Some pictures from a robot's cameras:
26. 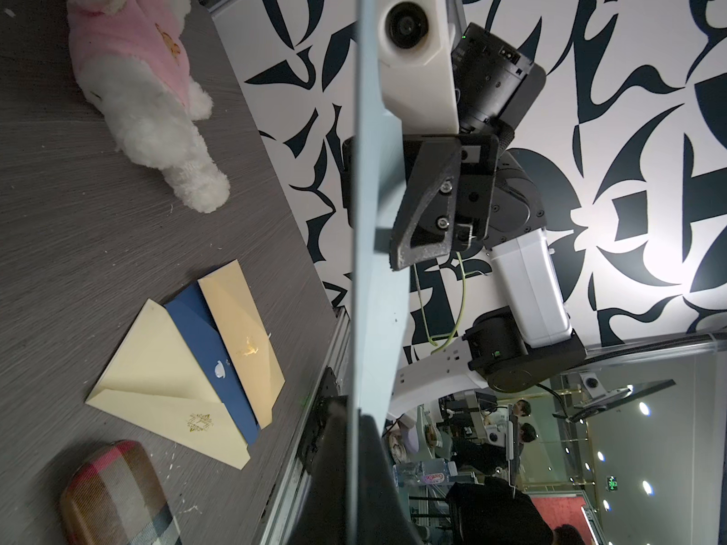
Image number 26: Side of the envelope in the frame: left.
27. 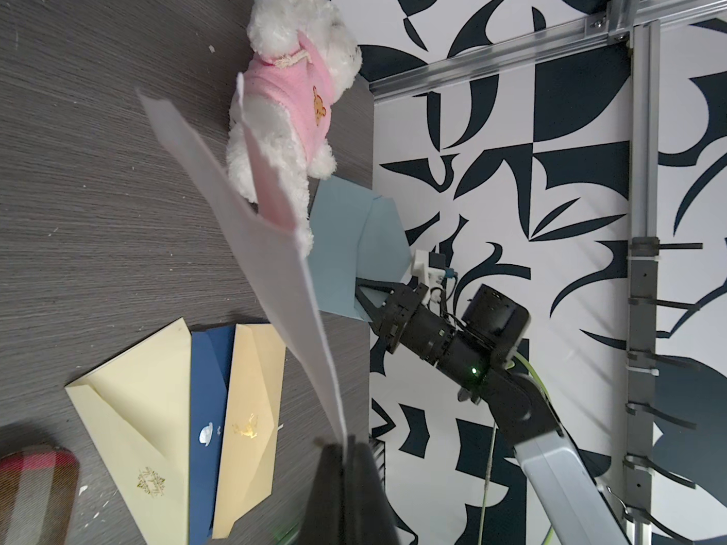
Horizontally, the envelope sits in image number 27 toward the left.
